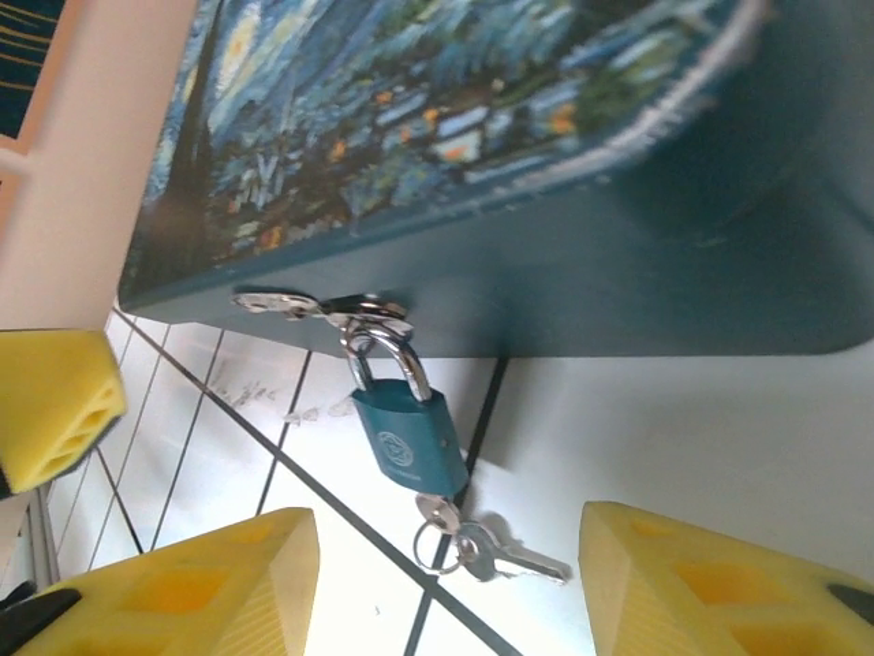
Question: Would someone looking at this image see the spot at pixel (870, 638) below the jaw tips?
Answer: Yes.

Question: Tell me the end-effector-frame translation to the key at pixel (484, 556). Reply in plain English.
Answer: To get to the key at pixel (484, 556): 0.9 centimetres right, 3.4 centimetres down and 2.5 centimetres forward.

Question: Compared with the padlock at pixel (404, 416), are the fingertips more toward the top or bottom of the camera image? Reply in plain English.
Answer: The fingertips are closer to the bottom edge than the padlock at pixel (404, 416).

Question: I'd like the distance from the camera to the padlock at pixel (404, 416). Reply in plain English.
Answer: About 11.7 centimetres.

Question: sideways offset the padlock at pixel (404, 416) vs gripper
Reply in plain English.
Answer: Close to 0.9 centimetres left.

